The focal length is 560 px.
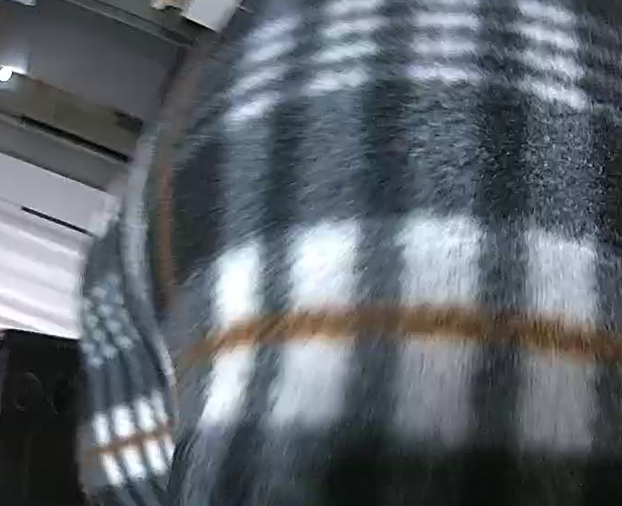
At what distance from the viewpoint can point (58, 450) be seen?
0.23 meters

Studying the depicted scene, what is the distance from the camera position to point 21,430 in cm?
21.4

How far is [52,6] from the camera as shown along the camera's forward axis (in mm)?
1578

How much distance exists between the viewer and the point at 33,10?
159.0cm

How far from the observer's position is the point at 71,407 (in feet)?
0.78

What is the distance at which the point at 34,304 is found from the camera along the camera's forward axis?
291.8 cm

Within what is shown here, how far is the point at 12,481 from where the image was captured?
0.21 meters
